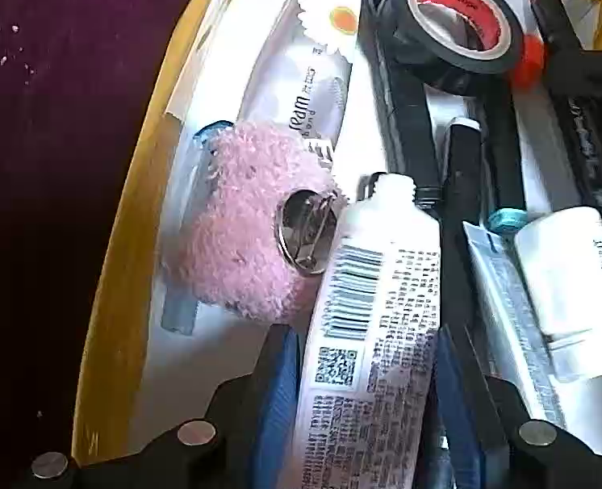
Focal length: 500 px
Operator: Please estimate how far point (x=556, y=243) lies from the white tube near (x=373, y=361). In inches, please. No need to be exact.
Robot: 3 inches
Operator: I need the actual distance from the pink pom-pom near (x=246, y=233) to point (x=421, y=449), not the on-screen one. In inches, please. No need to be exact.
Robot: 3 inches
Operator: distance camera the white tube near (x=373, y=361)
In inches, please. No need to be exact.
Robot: 4 inches
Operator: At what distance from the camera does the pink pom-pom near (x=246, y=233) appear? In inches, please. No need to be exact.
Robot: 5 inches
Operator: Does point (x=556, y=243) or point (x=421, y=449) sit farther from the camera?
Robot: point (x=556, y=243)
